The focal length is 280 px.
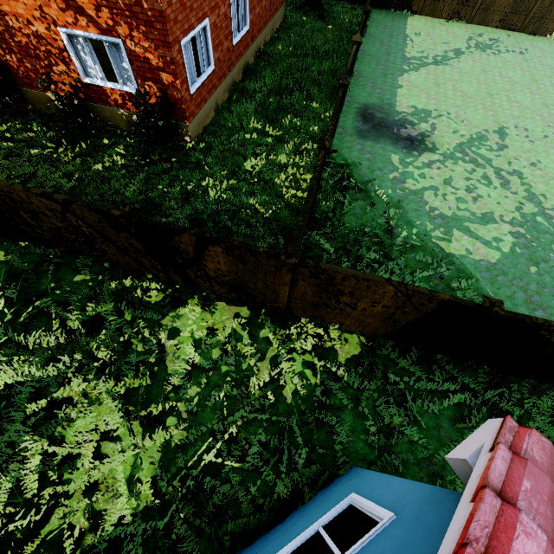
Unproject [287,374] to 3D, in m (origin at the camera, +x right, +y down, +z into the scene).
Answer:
(0.24, 2.16, 6.14)

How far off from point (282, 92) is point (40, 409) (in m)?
13.4

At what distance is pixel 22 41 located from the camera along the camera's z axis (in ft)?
28.0

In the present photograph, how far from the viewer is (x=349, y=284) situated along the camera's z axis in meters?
5.04

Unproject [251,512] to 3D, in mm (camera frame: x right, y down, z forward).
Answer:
(-450, 4161, 4887)

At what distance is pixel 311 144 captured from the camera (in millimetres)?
10164

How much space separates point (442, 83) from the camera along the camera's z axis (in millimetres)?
13656

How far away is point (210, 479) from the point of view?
5113 mm

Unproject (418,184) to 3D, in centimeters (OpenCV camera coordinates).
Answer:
(494, -322, 966)

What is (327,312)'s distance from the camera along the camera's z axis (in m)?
6.19

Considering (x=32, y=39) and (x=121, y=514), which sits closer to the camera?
(x=121, y=514)

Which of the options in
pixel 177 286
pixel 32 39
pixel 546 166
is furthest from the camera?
pixel 546 166

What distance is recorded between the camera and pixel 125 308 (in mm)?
6566

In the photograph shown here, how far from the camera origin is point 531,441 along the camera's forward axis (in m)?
2.23

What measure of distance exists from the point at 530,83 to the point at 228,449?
21.2 m

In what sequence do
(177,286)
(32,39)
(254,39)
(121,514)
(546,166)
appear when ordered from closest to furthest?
(121,514) → (177,286) → (32,39) → (546,166) → (254,39)

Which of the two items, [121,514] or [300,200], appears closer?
[121,514]

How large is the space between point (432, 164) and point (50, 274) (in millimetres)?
12698

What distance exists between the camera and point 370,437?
5453mm

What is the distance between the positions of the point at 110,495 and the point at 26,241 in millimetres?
6651

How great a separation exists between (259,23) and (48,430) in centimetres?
1727

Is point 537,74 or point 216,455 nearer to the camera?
point 216,455

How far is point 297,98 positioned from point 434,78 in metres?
7.73
